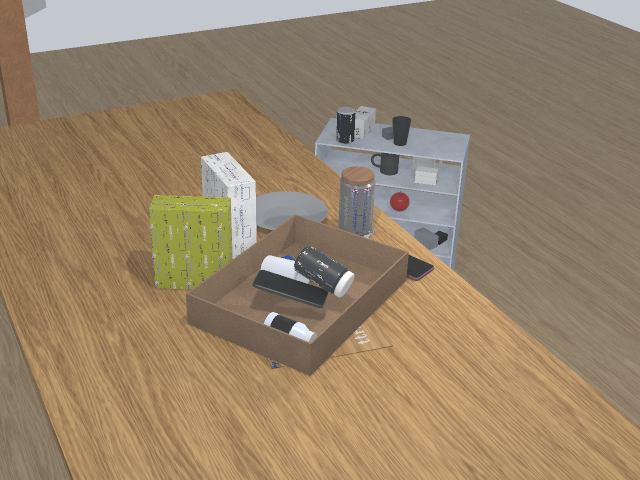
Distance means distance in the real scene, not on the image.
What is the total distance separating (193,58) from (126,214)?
12.919 ft

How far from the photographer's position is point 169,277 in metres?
1.904

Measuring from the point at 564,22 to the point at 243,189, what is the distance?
18.393 feet

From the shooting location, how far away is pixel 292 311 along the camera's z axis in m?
1.853

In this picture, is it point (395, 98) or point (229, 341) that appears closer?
point (229, 341)

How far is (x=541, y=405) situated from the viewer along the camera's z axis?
1623 millimetres

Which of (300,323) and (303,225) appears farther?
(303,225)

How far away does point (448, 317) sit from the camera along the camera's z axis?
73.05 inches

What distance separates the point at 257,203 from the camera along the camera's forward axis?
87.84 inches

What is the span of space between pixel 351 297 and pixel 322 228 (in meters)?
0.210

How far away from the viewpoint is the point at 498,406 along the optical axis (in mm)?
1618

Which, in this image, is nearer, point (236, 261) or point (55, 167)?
point (236, 261)

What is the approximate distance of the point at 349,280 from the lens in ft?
5.952

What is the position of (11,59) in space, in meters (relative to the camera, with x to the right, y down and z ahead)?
(-1.426, -0.835, 4.061)

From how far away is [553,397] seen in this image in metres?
1.643

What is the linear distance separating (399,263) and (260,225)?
0.397 m

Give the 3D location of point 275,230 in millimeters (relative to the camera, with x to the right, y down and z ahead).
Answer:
(-101, -22, 2002)
